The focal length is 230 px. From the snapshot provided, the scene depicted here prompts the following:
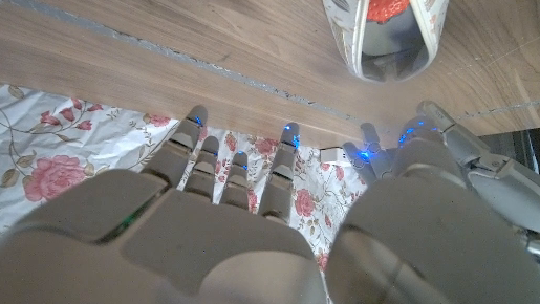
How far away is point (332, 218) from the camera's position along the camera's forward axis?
2.647 feet

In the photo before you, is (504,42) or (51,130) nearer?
(504,42)

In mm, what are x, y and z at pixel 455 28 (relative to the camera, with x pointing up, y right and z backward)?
(115, 187, -245)

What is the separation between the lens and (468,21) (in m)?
0.237

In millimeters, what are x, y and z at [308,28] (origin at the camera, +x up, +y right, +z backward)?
(117, 39, -243)

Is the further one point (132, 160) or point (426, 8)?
point (132, 160)

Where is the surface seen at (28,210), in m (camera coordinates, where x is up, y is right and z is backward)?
(-0.090, -0.403, -0.374)

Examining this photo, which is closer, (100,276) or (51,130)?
(100,276)

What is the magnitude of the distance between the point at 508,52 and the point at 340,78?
0.186 meters

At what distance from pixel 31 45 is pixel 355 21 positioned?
0.363m

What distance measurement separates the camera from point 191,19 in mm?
230

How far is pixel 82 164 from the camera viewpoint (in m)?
0.426

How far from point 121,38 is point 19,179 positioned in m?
0.317

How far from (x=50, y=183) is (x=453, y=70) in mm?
651

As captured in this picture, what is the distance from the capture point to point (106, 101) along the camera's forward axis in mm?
432

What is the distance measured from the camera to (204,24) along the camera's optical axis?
23.7 cm

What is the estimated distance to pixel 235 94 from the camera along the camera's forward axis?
404 millimetres

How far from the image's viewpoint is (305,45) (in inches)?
10.68

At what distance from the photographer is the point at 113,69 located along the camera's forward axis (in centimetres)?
32.2

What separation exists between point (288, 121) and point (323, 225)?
1.215 feet

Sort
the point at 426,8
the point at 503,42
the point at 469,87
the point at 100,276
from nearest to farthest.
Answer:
the point at 100,276 → the point at 426,8 → the point at 503,42 → the point at 469,87

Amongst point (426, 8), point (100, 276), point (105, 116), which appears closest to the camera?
point (100, 276)

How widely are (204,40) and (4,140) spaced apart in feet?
1.283
